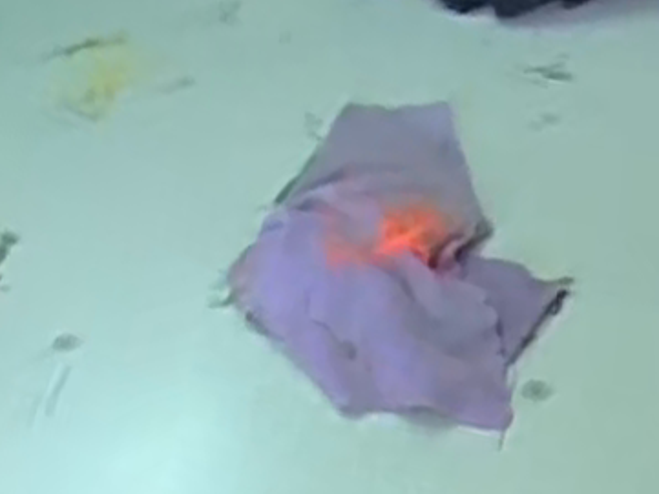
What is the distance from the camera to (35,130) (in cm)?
78.7

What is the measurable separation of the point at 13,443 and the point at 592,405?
0.255 meters

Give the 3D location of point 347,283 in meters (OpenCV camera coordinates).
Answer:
(0.008, 0.017, 0.633)

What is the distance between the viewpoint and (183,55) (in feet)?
2.825

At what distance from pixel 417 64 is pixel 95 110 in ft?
0.644

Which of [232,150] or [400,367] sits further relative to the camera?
[232,150]

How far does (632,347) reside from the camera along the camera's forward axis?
668mm

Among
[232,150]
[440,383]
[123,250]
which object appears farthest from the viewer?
[232,150]

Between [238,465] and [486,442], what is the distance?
0.107 m

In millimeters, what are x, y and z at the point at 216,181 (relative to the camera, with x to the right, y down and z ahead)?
(-61, -36, 754)

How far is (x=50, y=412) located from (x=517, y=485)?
0.674 ft

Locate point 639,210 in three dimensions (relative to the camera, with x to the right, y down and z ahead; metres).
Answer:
(0.184, -0.022, 0.806)

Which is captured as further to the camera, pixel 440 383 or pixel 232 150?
pixel 232 150

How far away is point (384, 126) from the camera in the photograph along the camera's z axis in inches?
29.72

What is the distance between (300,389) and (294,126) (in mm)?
223

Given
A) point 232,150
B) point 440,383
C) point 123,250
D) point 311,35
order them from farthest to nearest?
point 311,35 → point 232,150 → point 123,250 → point 440,383

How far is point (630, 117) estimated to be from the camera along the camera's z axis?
84.0 centimetres

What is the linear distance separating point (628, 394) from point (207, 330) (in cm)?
20.1

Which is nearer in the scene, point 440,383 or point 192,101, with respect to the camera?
point 440,383

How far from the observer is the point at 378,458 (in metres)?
0.588

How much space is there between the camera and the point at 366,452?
0.590 m

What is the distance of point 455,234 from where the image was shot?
0.681 meters

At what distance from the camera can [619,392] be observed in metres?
0.635
